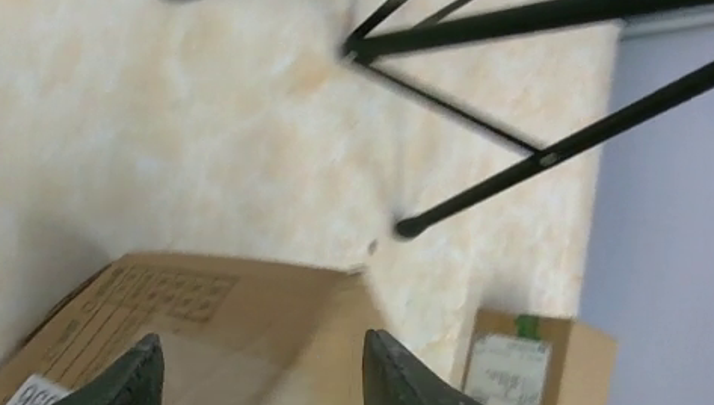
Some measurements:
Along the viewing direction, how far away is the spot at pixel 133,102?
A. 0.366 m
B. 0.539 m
A. 0.366 m
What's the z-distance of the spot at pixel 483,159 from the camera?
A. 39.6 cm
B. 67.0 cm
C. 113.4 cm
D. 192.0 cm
B. 67.0 cm
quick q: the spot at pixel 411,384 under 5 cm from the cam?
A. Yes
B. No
B. No
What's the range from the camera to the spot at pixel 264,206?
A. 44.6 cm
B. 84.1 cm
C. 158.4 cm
A. 44.6 cm
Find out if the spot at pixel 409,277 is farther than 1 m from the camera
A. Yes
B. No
B. No
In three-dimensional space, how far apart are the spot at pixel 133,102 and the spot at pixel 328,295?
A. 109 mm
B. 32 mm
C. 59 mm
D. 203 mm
D. 203 mm
